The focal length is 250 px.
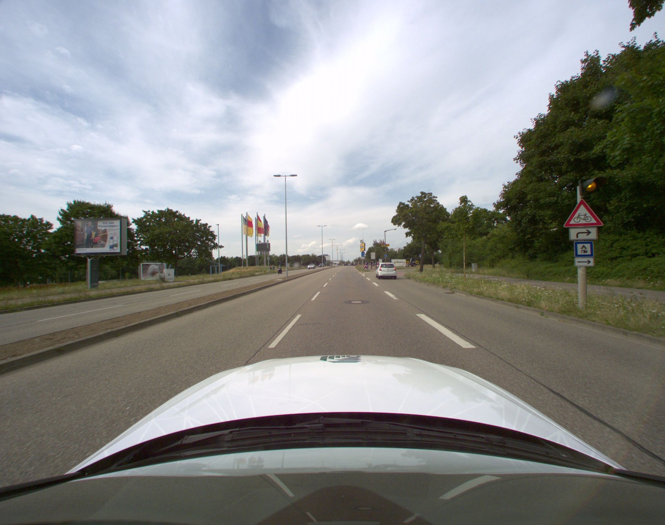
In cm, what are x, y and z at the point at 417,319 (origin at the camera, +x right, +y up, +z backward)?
(208, -150, -649)

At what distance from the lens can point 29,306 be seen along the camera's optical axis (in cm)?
1132

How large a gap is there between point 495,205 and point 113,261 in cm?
5603

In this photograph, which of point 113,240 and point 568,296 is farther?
point 113,240

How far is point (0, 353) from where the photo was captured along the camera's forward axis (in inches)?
158

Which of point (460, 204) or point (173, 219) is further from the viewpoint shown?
point (173, 219)

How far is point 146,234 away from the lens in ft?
136

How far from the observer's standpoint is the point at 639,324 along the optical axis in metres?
4.95

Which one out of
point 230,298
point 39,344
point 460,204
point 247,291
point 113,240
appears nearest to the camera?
point 39,344

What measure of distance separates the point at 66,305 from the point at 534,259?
29063mm

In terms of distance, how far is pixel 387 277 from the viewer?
2333cm

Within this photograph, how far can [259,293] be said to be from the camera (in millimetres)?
13336

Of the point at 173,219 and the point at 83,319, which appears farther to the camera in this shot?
the point at 173,219

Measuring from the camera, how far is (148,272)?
240 feet

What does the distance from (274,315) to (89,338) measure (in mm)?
3877

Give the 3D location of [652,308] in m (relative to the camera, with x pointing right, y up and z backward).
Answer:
(6.89, -1.03, -5.44)

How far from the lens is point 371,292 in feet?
42.0

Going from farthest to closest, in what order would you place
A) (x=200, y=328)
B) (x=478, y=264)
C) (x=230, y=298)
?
(x=478, y=264)
(x=230, y=298)
(x=200, y=328)

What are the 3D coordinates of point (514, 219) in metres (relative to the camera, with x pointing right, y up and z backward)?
(11.59, 2.66, -16.25)

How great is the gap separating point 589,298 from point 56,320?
639 inches

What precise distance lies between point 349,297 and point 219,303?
542 centimetres

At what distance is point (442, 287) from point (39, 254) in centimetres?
5821

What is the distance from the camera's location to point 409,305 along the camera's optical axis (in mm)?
8820
